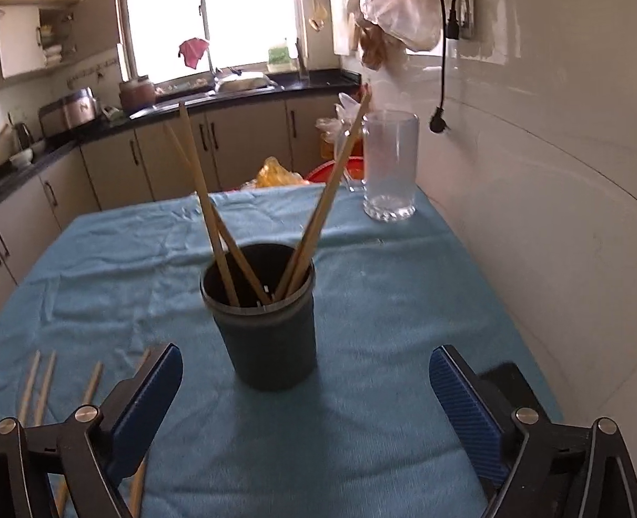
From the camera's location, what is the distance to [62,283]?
0.374 metres

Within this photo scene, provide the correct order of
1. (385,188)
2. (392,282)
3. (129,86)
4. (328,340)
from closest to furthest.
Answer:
(328,340) → (392,282) → (385,188) → (129,86)

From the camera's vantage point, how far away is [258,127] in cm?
135.5

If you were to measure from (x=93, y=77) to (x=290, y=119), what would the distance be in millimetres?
1429

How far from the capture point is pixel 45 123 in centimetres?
111.6

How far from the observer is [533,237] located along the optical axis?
39.4 centimetres

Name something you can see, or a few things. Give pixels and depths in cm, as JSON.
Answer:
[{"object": "cup", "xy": [265, 321], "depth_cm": 20.0}]

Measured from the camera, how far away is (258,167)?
4.818 feet

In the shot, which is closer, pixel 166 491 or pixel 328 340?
pixel 166 491

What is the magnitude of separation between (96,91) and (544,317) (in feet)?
7.867

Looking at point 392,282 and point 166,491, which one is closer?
point 166,491

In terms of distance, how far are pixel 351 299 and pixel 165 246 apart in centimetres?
28.5

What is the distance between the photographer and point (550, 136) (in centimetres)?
31.7

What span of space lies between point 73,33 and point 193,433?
7.844ft

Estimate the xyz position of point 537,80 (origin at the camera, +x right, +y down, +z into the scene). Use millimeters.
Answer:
(296, -235, 308)

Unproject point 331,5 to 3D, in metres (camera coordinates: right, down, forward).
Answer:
(0.085, -1.333, 1.315)

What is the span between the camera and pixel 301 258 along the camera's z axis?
8.87 inches

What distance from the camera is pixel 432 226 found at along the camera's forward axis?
445mm
